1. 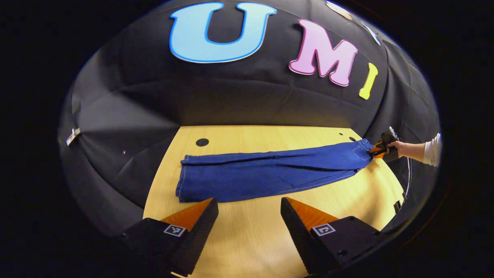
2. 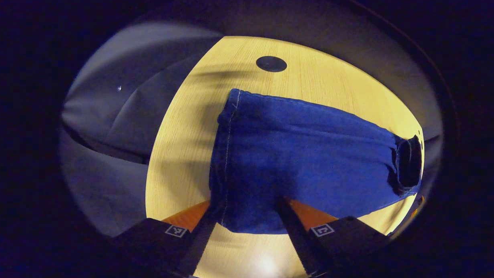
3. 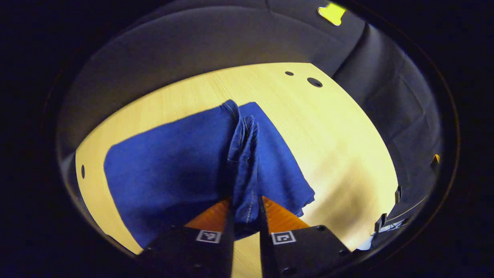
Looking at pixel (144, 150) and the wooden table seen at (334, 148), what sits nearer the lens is pixel (144, 150).
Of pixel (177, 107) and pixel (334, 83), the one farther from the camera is pixel (334, 83).
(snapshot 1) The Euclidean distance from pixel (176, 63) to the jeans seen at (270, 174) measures 51cm.
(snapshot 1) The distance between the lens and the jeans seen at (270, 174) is 39cm.
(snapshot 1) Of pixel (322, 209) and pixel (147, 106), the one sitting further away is pixel (147, 106).
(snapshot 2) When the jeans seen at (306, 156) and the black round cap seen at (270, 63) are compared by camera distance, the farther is the black round cap.
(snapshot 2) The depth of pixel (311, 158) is 15cm.
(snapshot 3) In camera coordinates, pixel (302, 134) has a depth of 25cm.
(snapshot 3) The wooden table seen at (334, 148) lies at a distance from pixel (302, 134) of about 9cm.
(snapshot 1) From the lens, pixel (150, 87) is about 34cm away.
